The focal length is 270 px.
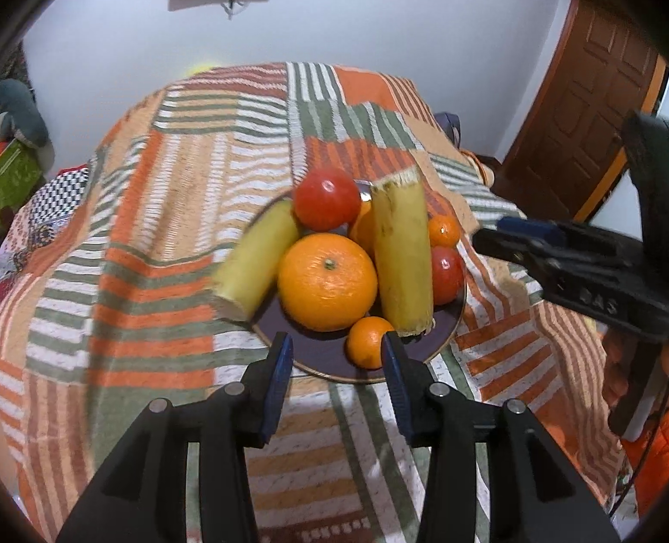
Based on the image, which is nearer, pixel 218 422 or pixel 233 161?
pixel 218 422

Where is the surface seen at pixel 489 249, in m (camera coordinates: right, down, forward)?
(0.098, -0.014, 0.147)

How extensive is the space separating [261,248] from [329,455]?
0.14 metres

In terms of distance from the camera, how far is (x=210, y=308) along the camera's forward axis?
0.597 feet

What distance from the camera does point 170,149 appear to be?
0.840 feet

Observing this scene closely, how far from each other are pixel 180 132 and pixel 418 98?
19.95 inches

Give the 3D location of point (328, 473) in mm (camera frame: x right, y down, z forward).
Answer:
(-4, 124, 127)

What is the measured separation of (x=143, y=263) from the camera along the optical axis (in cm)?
18.7

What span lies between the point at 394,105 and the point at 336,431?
0.53 meters

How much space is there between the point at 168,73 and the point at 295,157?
3.399 ft

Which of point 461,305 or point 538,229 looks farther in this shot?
point 461,305

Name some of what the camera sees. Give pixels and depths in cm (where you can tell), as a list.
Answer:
- glossy dark plate (446, 338): 18.5 cm
- door (597, 101)

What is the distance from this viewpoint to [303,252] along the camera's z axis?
0.17 m

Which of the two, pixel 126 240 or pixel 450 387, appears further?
pixel 126 240

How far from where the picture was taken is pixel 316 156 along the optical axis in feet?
1.01

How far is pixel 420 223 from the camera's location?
0.15 metres

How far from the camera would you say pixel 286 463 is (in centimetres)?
12.9

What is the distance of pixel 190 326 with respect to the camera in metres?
0.17
